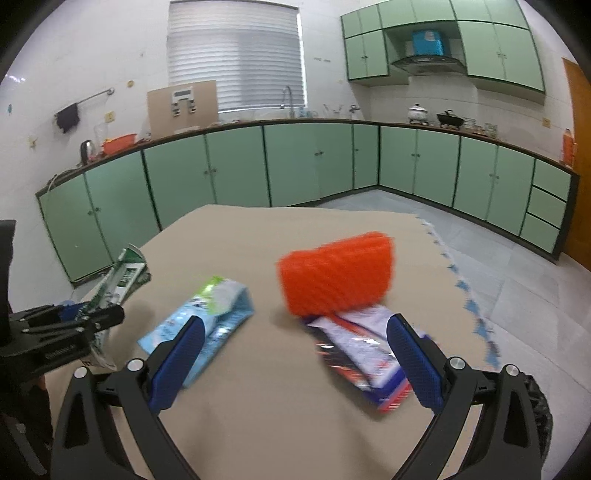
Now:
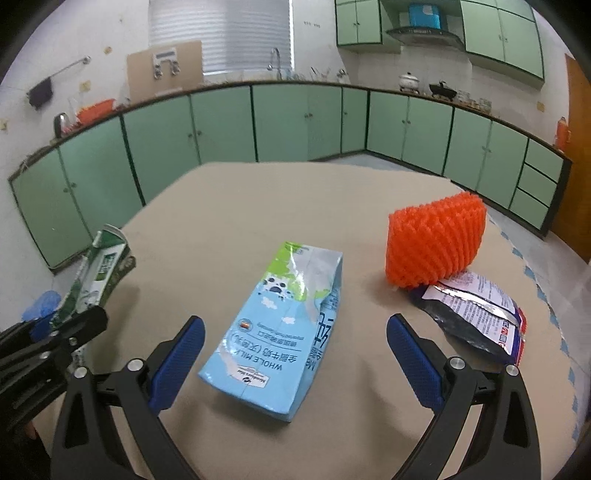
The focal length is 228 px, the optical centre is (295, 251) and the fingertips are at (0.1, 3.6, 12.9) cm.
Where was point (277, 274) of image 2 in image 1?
[202, 296]
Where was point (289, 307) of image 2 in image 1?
[204, 318]
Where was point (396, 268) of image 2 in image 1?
[289, 299]
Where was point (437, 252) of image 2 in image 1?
[330, 287]
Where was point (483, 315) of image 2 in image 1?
[364, 346]
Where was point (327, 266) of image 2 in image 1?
[233, 294]
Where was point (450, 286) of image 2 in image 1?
[342, 318]
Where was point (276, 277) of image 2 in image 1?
[201, 298]
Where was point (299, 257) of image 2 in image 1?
[219, 287]
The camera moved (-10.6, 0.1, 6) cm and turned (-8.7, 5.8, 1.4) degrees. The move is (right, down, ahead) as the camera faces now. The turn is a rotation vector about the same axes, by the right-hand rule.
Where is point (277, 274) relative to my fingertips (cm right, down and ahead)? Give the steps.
Same point in image 1: (202, 296)
Lens distortion: too large to triangulate
Depth by eye ~ 14.5 cm
Right of the camera = (x - centre x) * depth / focal length = (277 - 295) * 14.5 / 228 = -1.1 cm
Down from the camera = (y - centre y) * depth / focal length = (274 - 251) * 14.5 / 228 = 1.5 cm
From the fingertips = (right, down, depth) - fingertips = (-1.1, 1.5, 14.5) - (0.1, 3.6, 12.9) = (-1.2, -2.1, 1.6) cm
Between the fingers? no
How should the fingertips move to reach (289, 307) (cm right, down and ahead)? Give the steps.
Same point in image 1: (204, 318)
Lens distortion: too large to triangulate
Depth by eye ~ 12.7 cm
Right of the camera = (x - centre x) * depth / focal length = (289 - 295) * 12.7 / 228 = -0.3 cm
Down from the camera = (y - centre y) * depth / focal length = (307 - 251) * 12.7 / 228 = 3.1 cm
From the fingertips = (right, down, depth) - fingertips = (-0.3, 3.1, 12.7) - (0.1, 3.6, 12.9) = (-0.4, -0.5, -0.2) cm
Between the fingers? yes
